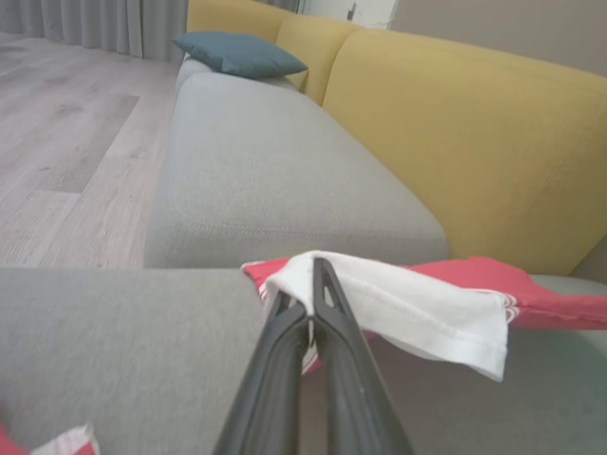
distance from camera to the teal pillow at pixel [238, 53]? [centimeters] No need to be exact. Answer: Roughly 136 centimeters.
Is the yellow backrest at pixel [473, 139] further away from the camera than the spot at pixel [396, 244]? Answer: Yes.
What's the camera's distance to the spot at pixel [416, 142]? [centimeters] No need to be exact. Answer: Depth: 80 centimeters.
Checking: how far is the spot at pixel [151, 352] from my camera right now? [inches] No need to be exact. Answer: That's 9 inches.
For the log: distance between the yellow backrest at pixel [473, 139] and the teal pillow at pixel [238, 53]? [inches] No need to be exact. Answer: Looks like 44 inches.
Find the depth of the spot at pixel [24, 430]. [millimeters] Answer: It's about 164 millimeters away.
